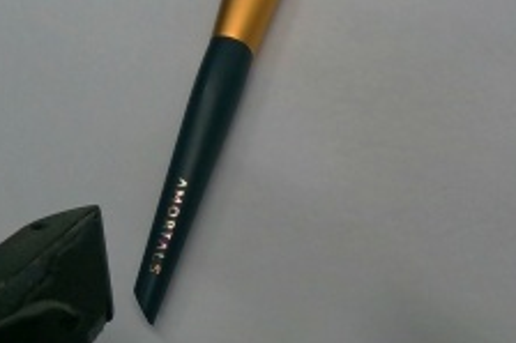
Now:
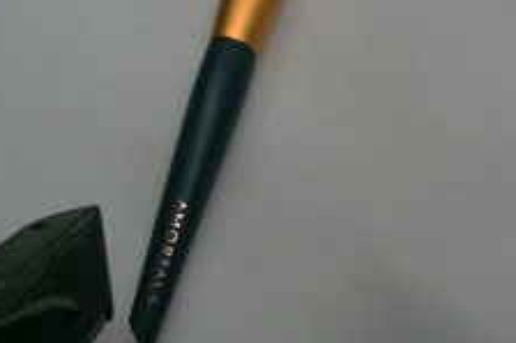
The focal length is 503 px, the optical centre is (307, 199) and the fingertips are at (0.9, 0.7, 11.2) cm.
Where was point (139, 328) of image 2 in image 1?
[143, 295]
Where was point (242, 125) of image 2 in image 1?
[239, 116]
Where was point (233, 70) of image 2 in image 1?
[231, 66]
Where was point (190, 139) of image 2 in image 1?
[190, 128]
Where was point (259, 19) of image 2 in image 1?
[255, 21]
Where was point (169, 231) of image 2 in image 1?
[171, 207]
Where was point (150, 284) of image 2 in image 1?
[153, 254]
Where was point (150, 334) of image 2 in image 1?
[154, 304]
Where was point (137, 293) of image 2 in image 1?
[141, 265]
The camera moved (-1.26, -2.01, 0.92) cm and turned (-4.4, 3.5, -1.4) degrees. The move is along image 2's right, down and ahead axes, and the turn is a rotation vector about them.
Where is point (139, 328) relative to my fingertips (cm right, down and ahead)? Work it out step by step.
In image 1: (143, 295)
Lens distortion: small
Without the rotation = (143, 295) rotated by (4.4, -3.5, 1.4) degrees = (108, 253)
Parallax in y = 253 - 328 = -75 px
Pixels from centre = 253 - 199 = 54 px
Depth = (focal length * move down - pixels from centre * move ahead) / parallax = (503 * (-2.01) - 54 * 0.92) / (-75) = (-1011.03 - 49.68) / (-75) = -1060.71 / (-75) = 14.1 cm
Right of the camera = (x - centre x) * depth / focal length = (139 - 307) * 14.1 / 503 = -4.7 cm
Down from the camera = (y - centre y) * depth / focal length = (328 - 199) * 14.1 / 503 = 3.6 cm
Offset = (right, down, depth) - fingertips = (-4.7, 3.6, 14.1) - (0.9, 0.7, 11.2) = (-5.6, 2.9, 2.9) cm
Would the fingertips close on that exact spot? no
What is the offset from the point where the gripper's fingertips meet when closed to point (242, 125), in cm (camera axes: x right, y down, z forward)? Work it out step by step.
In image 1: (239, 116)
Lens distortion: small
Without the rotation = (239, 116) rotated by (4.4, -3.5, 1.4) degrees = (209, 73)
Parallax in y = 73 - 125 = -52 px
Pixels from centre = 73 - 199 = -126 px
Depth = (focal length * move down - pixels from centre * move ahead) / parallax = (503 * (-2.01) - (-126) * 0.92) / (-52) = (-1011.03 - (-115.92)) / (-52) = -895.11 / (-52) = 17.2 cm
Right of the camera = (x - centre x) * depth / focal length = (242 - 307) * 17.2 / 503 = -2.2 cm
Down from the camera = (y - centre y) * depth / focal length = (125 - 199) * 17.2 / 503 = -2.5 cm
Offset = (right, down, depth) - fingertips = (-2.2, -2.5, 17.2) - (0.9, 0.7, 11.2) = (-3.1, -3.2, 6.0) cm
Would the fingertips close on that exact spot? no
